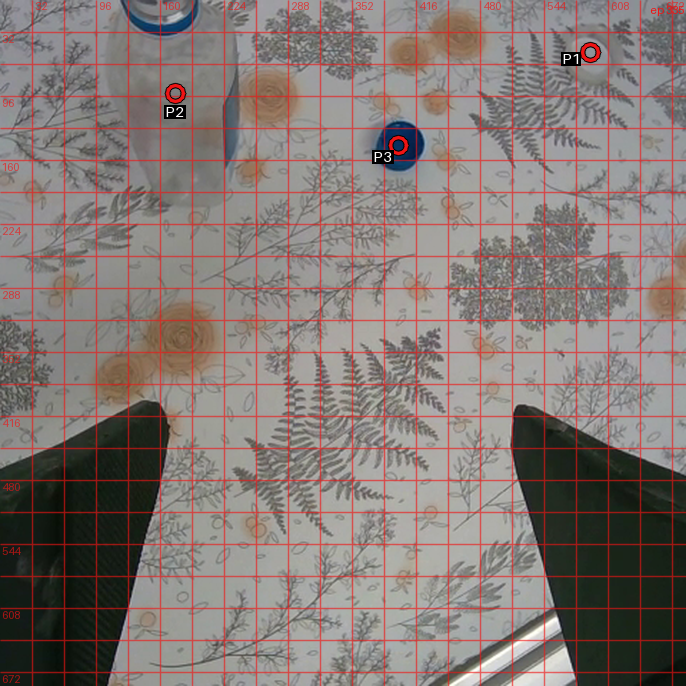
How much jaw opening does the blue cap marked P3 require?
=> ~32 millimetres
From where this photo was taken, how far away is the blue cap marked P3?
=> ~375 millimetres
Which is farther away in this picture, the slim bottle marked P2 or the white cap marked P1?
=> the white cap
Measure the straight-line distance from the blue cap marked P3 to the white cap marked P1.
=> ~173 millimetres
